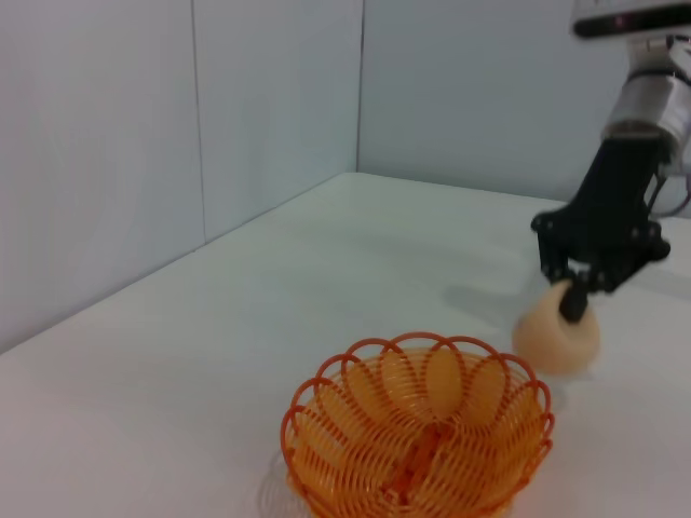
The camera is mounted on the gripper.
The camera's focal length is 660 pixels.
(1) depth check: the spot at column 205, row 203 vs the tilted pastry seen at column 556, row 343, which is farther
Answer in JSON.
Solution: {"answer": "spot at column 205, row 203"}
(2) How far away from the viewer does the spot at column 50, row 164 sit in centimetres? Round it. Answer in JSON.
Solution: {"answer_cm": 48}
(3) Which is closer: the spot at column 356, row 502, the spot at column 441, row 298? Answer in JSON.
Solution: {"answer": "spot at column 356, row 502"}
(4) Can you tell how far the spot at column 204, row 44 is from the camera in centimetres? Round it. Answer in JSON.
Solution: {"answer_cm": 61}
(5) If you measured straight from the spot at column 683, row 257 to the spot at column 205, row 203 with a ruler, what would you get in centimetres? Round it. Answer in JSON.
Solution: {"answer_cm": 52}
